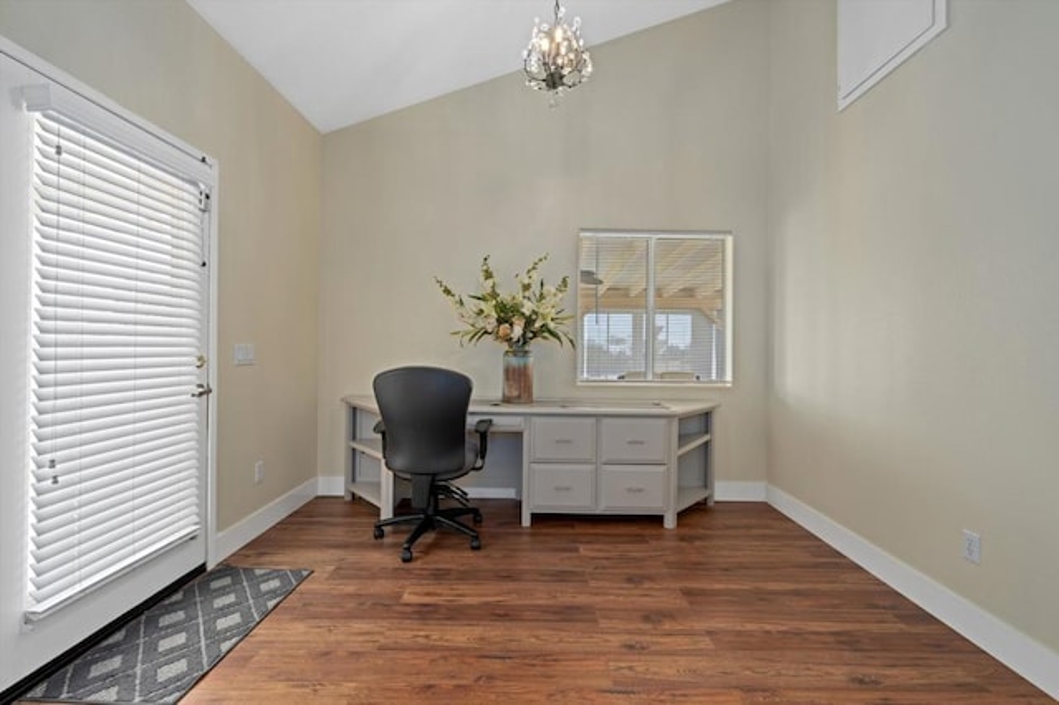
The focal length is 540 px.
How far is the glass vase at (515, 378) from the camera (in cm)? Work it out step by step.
Edge pixels: (518, 347), (518, 403)
True span ≈ 39.7 cm
Span in the image = 403 - 347 = 56 px
Distance = focal length × true span / span in the image = 540 × 39.7 / 56 = 382.8 cm
